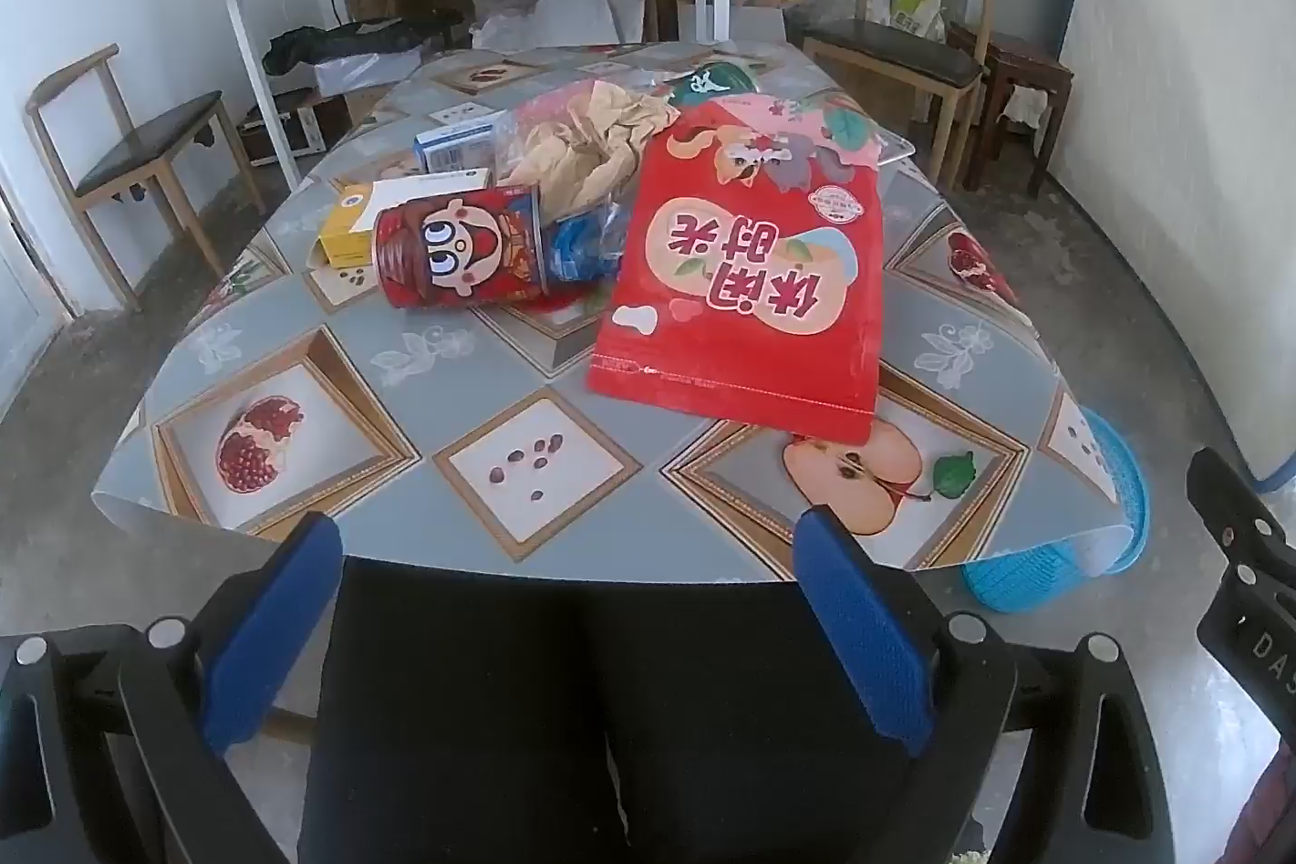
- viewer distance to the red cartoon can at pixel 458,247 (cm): 28.0
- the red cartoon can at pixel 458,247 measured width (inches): 2.4
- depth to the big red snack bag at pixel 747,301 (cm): 26.1
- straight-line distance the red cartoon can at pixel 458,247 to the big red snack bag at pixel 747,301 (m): 0.147
